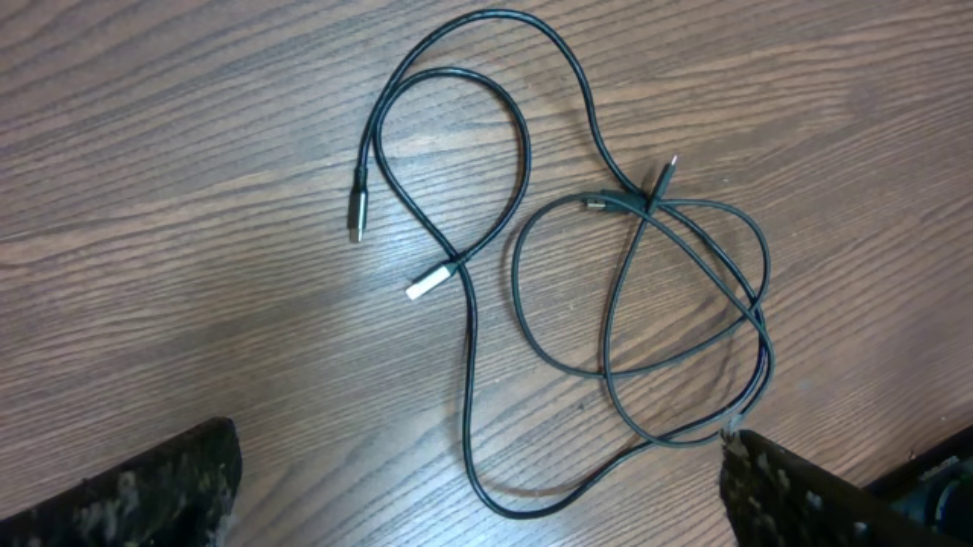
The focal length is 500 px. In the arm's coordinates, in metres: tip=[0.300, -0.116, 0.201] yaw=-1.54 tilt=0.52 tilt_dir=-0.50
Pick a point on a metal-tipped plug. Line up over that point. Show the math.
Metal-tipped plug: pixel (441, 272)
Going straight down, the gripper lands at: (389, 323)
Error right in the image ≈ 0.030 m
Error up in the image ≈ 0.031 m
Image right, in the arm's axes = (cos(yaw), sin(yaw)) = (cos(-1.54), sin(-1.54)) = (0.031, -1.000)
Image up, in the arm's axes = (-sin(yaw), cos(yaw)) = (1.000, 0.031)
Move = error right × image right + error up × image up = 0.030 × (0.031, -1.000) + 0.031 × (1.000, 0.031) = (0.032, -0.029) m
Goal = tip + move = (0.300, -0.116) + (0.032, -0.029) = (0.332, -0.145) m
Length of the move = √(0.032² + (-0.029)²) = 0.043 m
Lined up already (within 0.02 m)? 0.043 ≥ 0.02, so no
